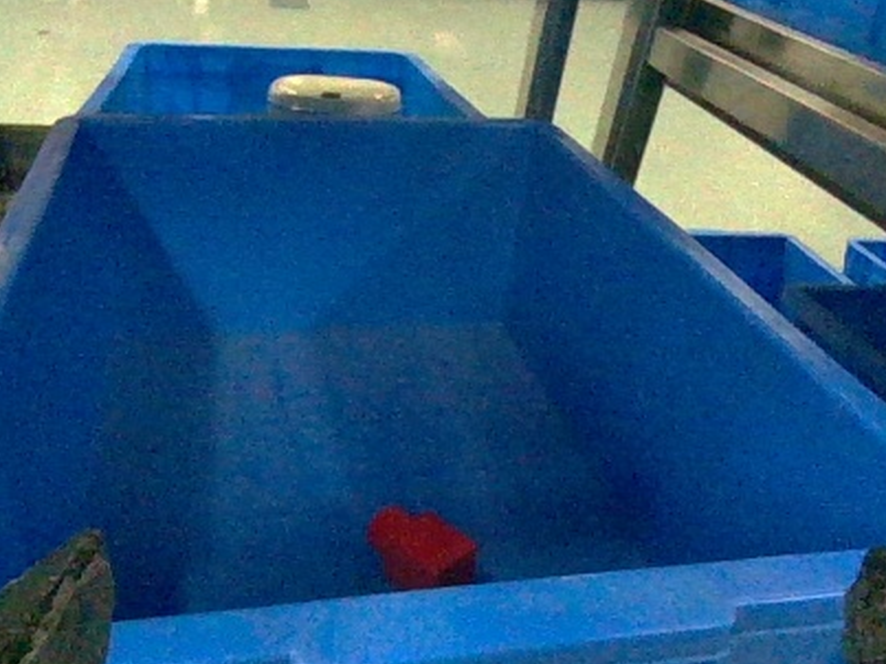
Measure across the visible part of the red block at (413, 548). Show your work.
True span ≈ 6.0 cm
Endpoints: (372, 548), (478, 548)
Apparent span = 478 − 372 = 106 px
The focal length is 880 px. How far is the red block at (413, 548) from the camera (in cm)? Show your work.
Depth = focal length × true span ÷ apparent span = 880 × 6.0 ÷ 106 = 49.8 cm
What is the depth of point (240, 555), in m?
0.49
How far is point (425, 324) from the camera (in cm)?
71.6
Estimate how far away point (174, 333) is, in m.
0.68
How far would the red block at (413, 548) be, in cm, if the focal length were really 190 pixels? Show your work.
Depth = focal length × true span ÷ apparent span = 190 × 6.0 ÷ 106 = 10.8 cm
